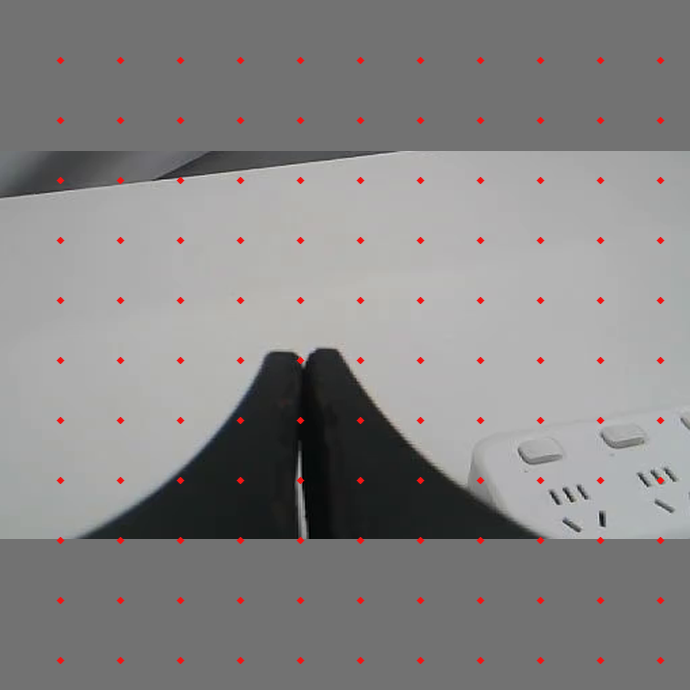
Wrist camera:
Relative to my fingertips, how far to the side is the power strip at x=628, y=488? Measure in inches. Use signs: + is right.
5.4

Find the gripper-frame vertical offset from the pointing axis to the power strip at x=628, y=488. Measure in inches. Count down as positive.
4.8

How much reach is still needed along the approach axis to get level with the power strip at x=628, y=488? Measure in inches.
5.1

